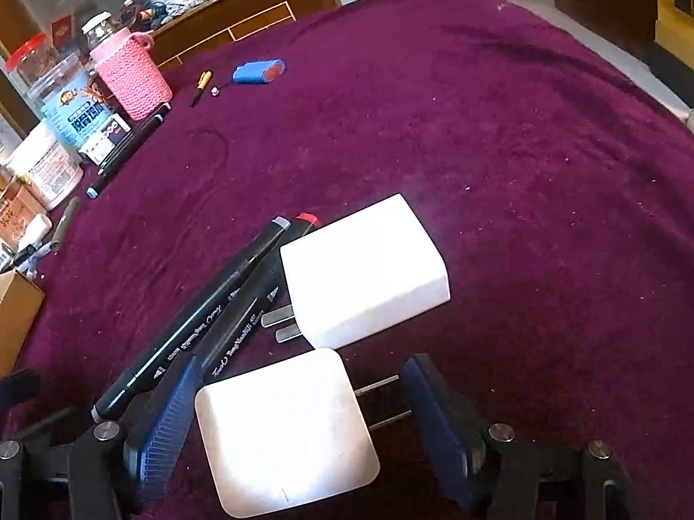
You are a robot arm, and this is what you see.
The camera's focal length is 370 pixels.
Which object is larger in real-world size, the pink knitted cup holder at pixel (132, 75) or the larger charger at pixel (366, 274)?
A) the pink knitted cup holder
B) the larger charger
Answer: A
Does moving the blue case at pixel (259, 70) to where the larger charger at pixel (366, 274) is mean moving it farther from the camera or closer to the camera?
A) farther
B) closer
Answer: B
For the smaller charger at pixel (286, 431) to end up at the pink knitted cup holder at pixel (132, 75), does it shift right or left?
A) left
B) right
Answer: A
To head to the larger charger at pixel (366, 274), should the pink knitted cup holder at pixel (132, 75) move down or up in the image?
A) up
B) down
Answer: B
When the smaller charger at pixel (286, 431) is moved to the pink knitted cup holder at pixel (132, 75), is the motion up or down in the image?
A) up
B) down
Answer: A
